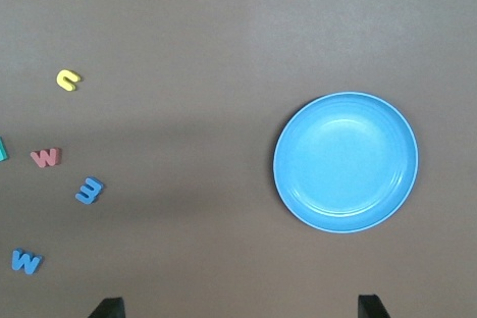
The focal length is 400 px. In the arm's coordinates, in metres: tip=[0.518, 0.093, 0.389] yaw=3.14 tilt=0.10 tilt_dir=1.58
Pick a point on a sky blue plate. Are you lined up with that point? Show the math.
Sky blue plate: pixel (346, 162)
Where the gripper would land: (258, 140)
Gap right in the image: about 0.122 m
Gap up in the image: about -0.034 m
Image right, in the arm's axes = (cos(yaw), sin(yaw)) = (cos(3.14), sin(3.14)) = (-1.000, 0.002)
Image up, in the arm's axes = (-sin(yaw), cos(yaw)) = (-0.002, -1.000)
Move = gap right * image right + gap up * image up = 0.122 * (-1.000, 0.002) + (-0.034) * (-0.002, -1.000) = (-0.122, 0.034) m
Target = tip + move = (0.518, 0.093) + (-0.122, 0.034) = (0.396, 0.127) m
Length of the move = sqrt((-0.122)^2 + 0.034^2) = 0.127 m
Lined up (within 0.02 m)? 0.127 >= 0.02, so no
